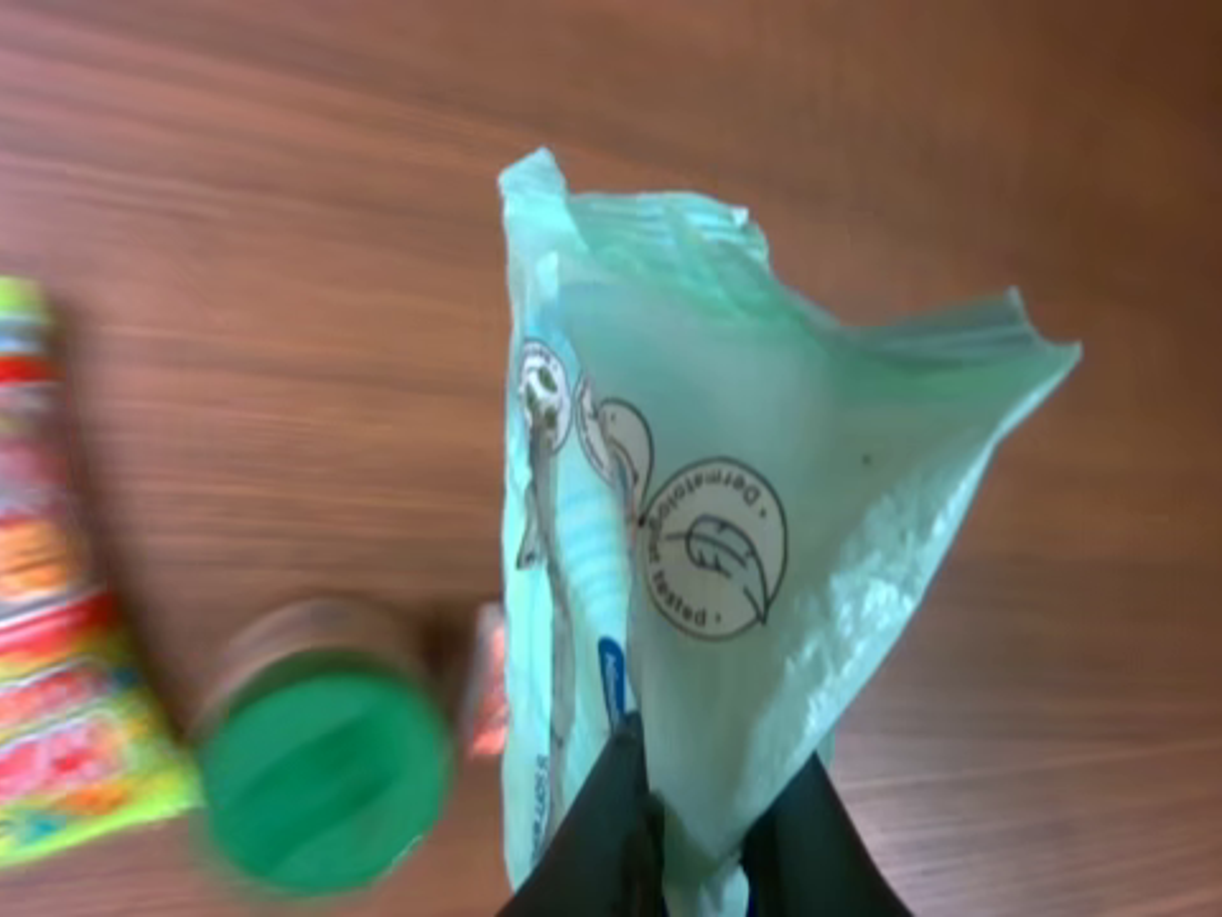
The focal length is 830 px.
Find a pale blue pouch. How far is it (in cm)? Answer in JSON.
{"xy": [749, 444], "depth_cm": 8.1}
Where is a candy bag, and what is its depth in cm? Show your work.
Position in the image: (42, 760)
Edge pixels: (48, 368), (48, 852)
Apparent size = 852 - 368 = 484 px
True size: about 15.6 cm
Depth = focal length * true size / apparent size = 830 * 15.6 / 484 = 26.8 cm
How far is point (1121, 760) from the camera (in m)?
0.49
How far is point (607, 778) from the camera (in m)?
0.07
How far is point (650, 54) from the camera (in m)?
0.33
